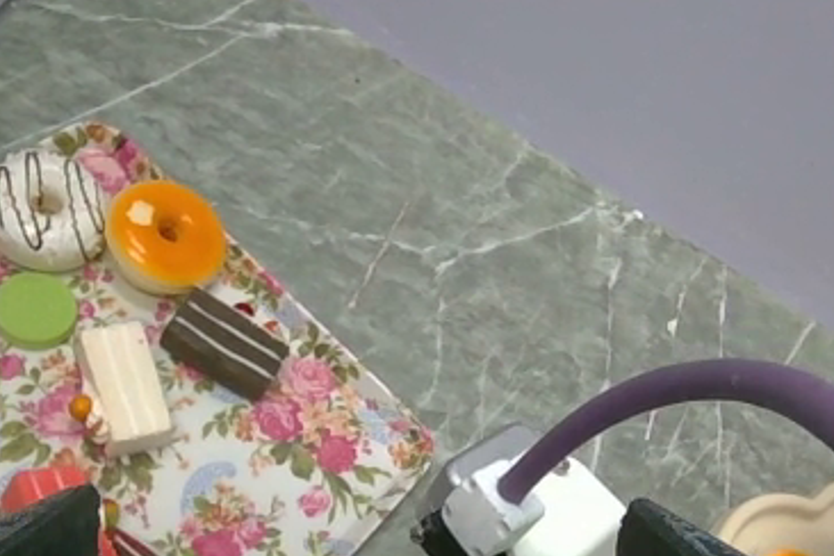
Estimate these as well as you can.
With col = 1 - int(2 * x / width), which index would the floral tray at <270, 488> get, column 0 or column 1?
1. column 0 2. column 1
Answer: 2
Hit the floral tray at <270, 488> from its right side, as seen in the image: would it move toward the picture's middle?
1. no 2. yes
Answer: 1
